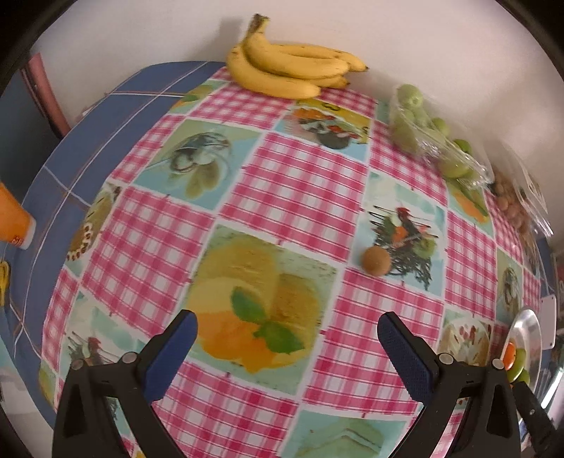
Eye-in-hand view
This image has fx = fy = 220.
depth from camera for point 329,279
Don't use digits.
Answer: seven inches
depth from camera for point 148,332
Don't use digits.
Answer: six inches
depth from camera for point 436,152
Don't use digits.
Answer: eight inches
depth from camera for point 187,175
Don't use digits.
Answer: eight inches
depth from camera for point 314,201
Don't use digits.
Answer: eight inches
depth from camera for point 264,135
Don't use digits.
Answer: nine inches
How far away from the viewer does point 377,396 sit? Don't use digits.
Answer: six inches
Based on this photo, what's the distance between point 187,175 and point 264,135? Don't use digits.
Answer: four inches
